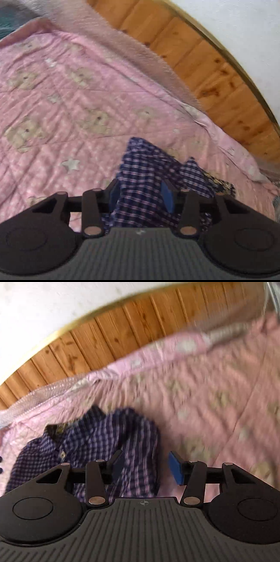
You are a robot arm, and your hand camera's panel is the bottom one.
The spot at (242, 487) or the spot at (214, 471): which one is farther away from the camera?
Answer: The spot at (214, 471)
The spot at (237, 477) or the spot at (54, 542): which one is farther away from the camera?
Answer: The spot at (237, 477)
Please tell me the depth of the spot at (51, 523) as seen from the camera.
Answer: Approx. 4.4 cm
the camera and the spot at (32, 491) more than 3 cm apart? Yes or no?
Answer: Yes
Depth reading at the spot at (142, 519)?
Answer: Approx. 5.0 cm
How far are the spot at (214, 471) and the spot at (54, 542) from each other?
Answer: Approx. 9.0 cm
